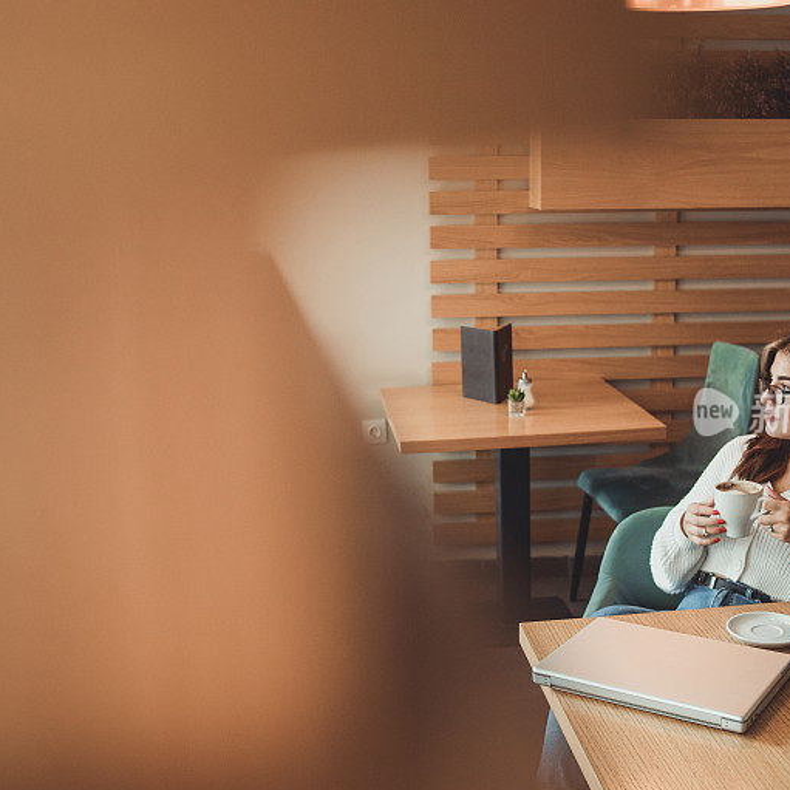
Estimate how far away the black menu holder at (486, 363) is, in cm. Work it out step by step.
Edge pixels: (484, 326), (486, 403)
True size ~ 28.0 cm
Size in the image = sqrt((486 - 484)**2 + (403 - 326)**2) = 77 px
Focal length ~ 990 px
Depth = focal length * true size / size in the image = 990 * 28.0 / 77 = 360.0 cm
